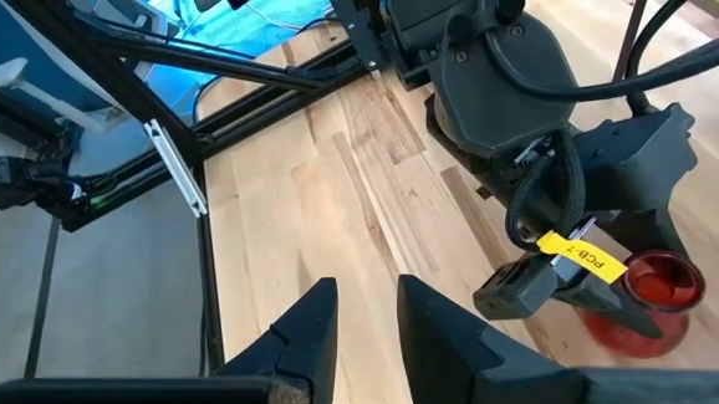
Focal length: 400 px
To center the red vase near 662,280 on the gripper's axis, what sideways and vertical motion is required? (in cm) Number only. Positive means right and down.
[21, 7]

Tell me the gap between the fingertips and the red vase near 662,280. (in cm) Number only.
26

